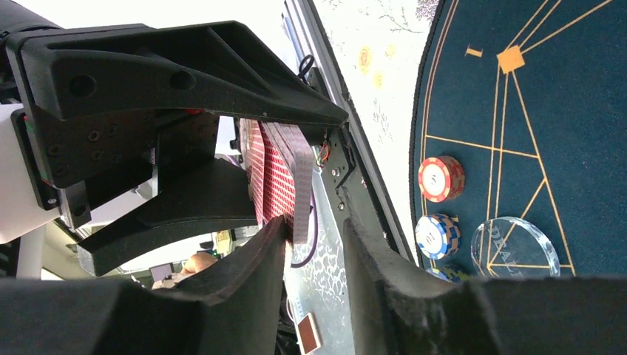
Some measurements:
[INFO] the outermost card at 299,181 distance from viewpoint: 13.2 cm.
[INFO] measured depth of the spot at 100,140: 13.5 cm.
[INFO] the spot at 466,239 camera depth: 27.8 cm.
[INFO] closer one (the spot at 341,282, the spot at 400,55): The spot at 400,55.
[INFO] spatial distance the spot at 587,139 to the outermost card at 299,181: 17.5 cm.
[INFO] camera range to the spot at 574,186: 19.3 cm.
